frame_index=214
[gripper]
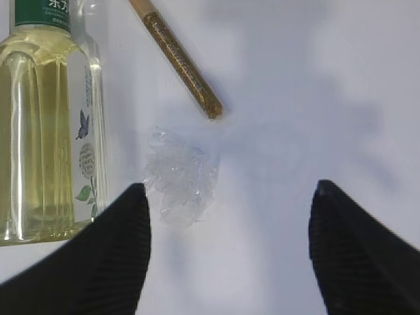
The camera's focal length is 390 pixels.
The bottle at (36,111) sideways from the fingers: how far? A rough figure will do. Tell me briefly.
12 centimeters left or so.
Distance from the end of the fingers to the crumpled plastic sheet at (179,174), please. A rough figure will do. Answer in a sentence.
I'd put it at 18 centimeters.
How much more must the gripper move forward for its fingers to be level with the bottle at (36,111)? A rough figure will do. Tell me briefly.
13 centimeters more.
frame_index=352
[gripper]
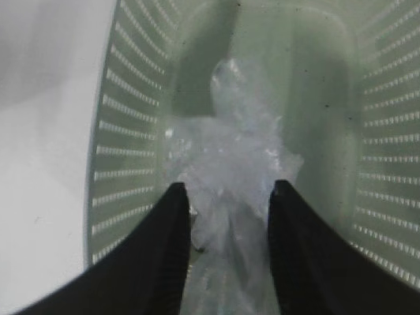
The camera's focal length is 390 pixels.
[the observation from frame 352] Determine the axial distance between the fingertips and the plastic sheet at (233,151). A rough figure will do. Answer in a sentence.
It's 12 centimeters.
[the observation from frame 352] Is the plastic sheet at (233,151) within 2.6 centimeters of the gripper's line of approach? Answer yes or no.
no
